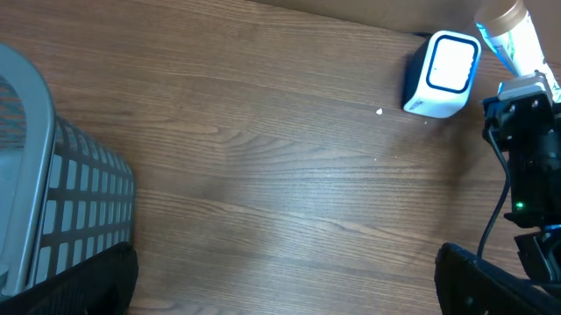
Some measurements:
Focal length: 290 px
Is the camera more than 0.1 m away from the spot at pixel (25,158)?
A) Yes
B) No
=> A
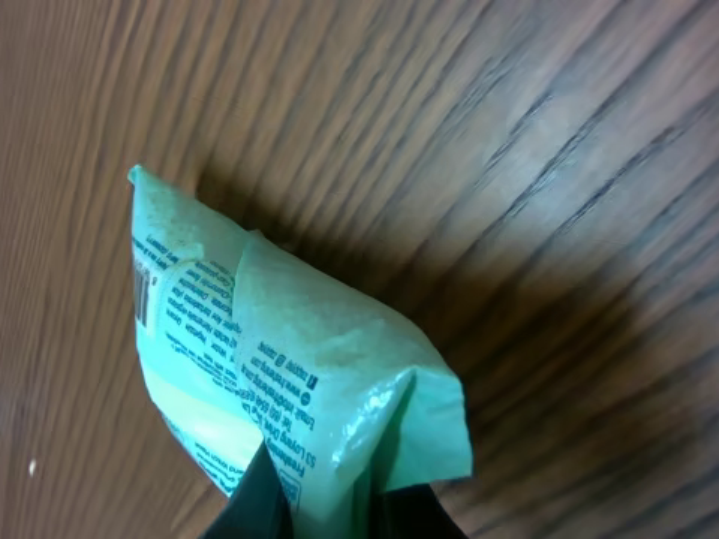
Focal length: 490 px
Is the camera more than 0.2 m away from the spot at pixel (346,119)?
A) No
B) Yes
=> A
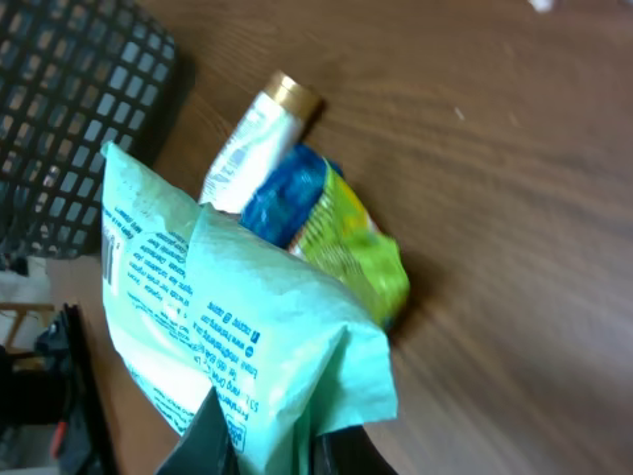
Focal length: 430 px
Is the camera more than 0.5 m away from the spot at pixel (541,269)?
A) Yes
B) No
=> B
